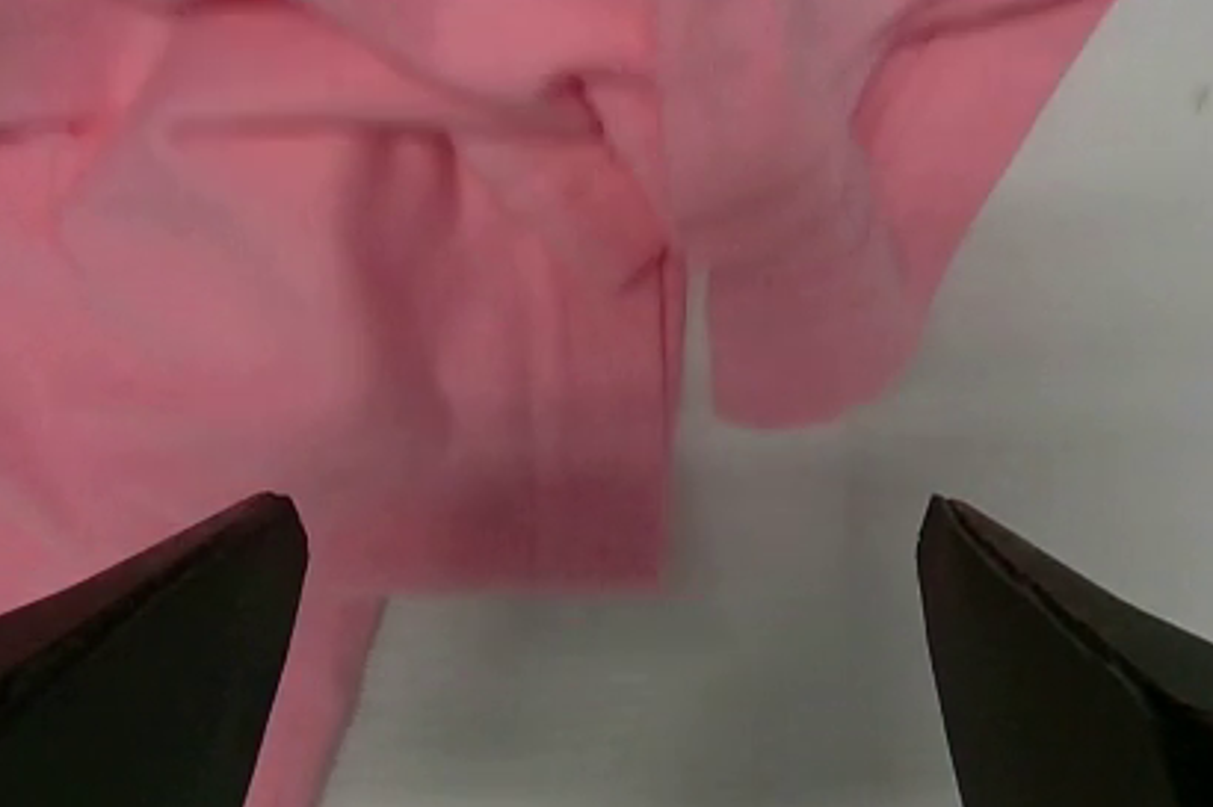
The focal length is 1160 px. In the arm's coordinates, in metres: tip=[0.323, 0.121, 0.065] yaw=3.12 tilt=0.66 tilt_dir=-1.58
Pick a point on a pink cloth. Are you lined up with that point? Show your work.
Pink cloth: at (252, 78)
Going straight down, the gripper lands at: (626, 418)
Error right in the image ≈ -0.061 m
Error up in the image ≈ 0.058 m
Image right, in the arm's axes = (cos(yaw), sin(yaw)) = (cos(3.12), sin(3.12)) = (-1.000, 0.022)
Image up, in the arm's axes = (-sin(yaw), cos(yaw)) = (-0.022, -1.000)
Move = error right × image right + error up × image up = -0.061 × (-1.000, 0.022) + 0.058 × (-0.022, -1.000) = (0.060, -0.059) m
New position = tip + move = (0.323, 0.121) + (0.060, -0.059) = (0.383, 0.062) m
Length of the move = √(0.060² + (-0.059)²) = 0.084 m
Lined up (within 0.02 m)? 0.084 ≥ 0.02, so no
